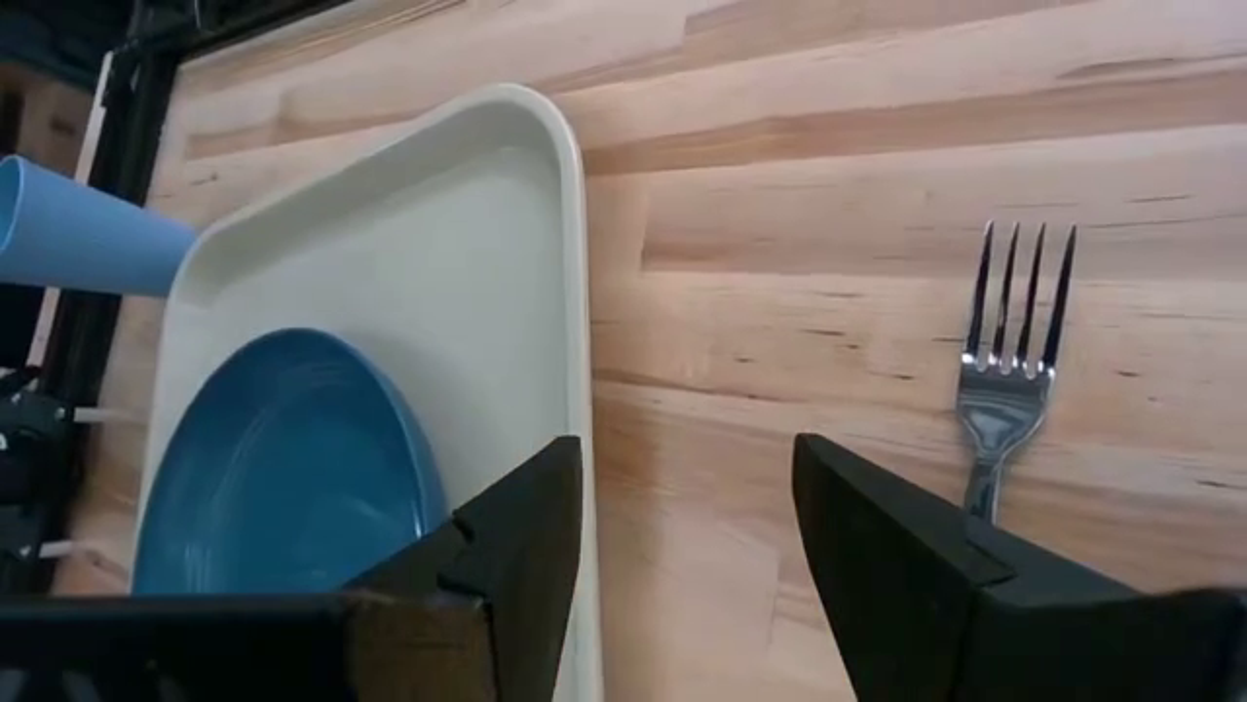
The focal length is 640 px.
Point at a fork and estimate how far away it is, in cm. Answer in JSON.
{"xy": [1004, 404], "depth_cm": 18.6}
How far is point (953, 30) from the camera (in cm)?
21.4
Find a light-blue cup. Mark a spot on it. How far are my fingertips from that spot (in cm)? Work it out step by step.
Where the fingertips would meet: pixel (694, 460), depth ~ 10.9 cm
Light-blue cup: pixel (57, 223), depth ~ 39.6 cm
Forward = object depth - fingertip depth = 39.6 - 10.9 = 28.7 cm
Right of the fingertips ~ -37.3 cm
Down from the fingertips ~ -10.0 cm
Straight-line distance = sqrt(forward**2 + right**2 + down**2) = sqrt(28.7**2 + (-37.3)**2 + (-10.0)**2) = 48.1 cm
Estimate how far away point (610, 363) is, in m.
0.26
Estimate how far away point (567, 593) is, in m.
0.09
